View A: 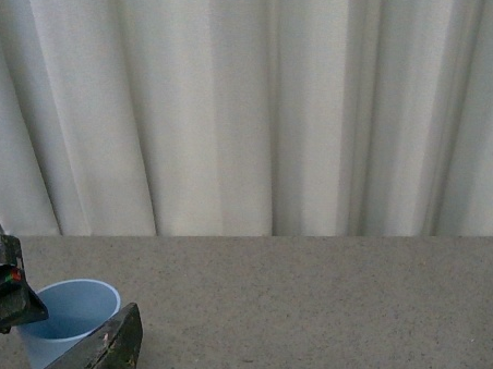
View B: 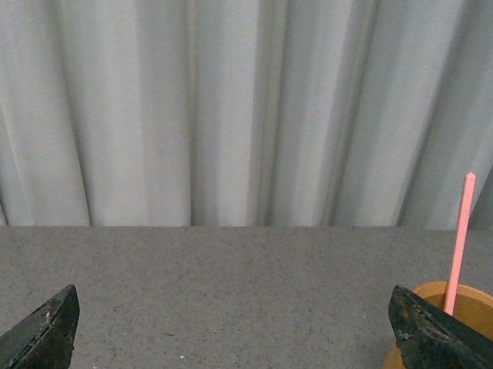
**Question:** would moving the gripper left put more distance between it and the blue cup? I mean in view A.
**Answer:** no

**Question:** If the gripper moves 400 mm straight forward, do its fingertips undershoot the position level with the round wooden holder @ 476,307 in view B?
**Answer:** no

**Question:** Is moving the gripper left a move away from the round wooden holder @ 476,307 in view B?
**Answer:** yes

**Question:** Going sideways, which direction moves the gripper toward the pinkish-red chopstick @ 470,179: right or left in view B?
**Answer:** right

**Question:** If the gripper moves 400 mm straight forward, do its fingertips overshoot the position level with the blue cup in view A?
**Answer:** yes

